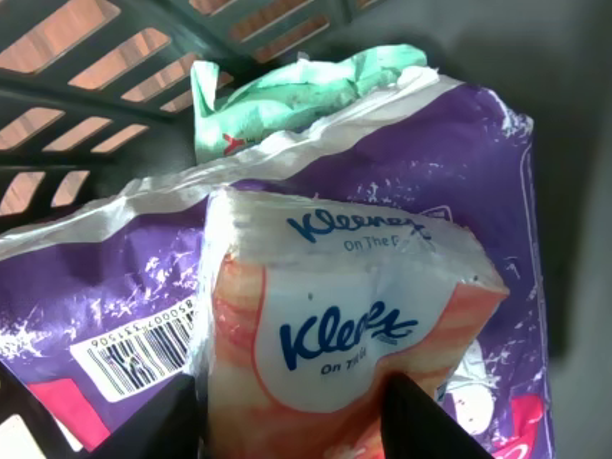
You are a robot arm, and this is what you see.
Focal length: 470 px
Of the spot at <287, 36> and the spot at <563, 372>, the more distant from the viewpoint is the spot at <563, 372>.
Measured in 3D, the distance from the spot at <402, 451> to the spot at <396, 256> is 3.4 cm.
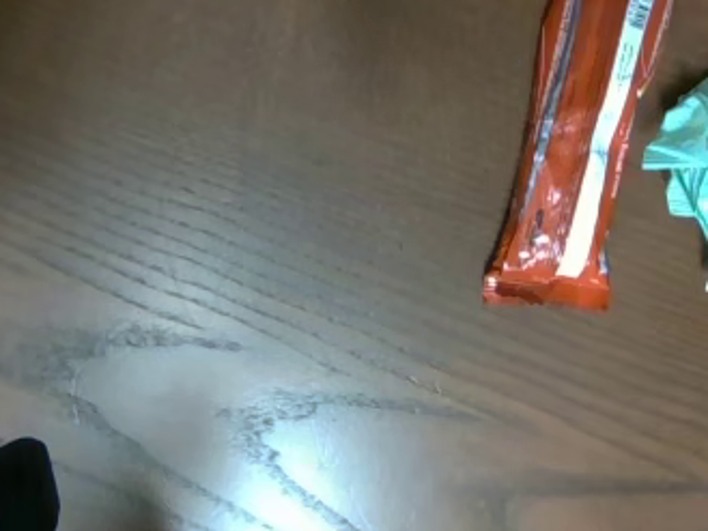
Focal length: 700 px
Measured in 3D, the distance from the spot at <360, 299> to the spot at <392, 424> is 5.8 cm.
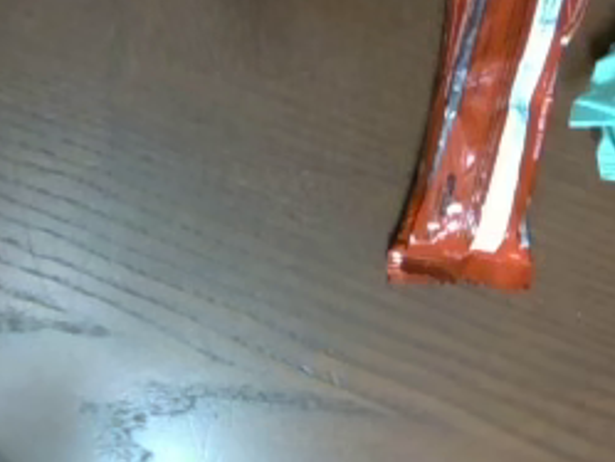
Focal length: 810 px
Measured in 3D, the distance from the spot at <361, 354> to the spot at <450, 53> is 11.5 cm.
